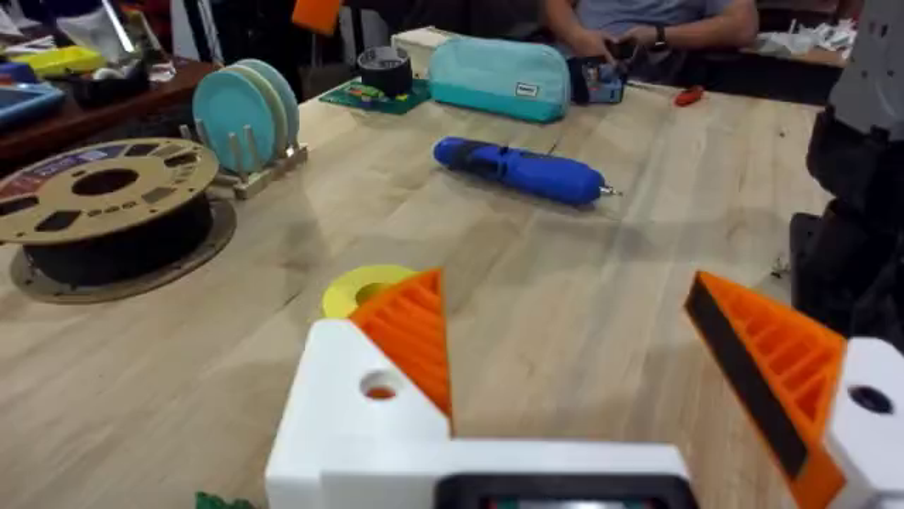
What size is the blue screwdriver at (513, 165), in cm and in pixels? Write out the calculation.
Actual size ≈ 21.9 cm
Edges: (436, 144), (616, 194)
Apparent size = √((616 - 436)² + (194 - 144)²) = 187 px
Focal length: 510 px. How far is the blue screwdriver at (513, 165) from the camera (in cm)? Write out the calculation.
Distance = focal length × actual size / apparent size = 510 × 21.9 / 187 = 59.7 cm
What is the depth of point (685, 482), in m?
0.103
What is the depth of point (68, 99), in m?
1.169
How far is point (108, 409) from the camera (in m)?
0.353
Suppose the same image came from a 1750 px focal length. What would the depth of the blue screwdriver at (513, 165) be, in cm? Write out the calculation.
Distance = focal length × actual size / apparent size = 1750 × 21.9 / 187 = 204.9 cm
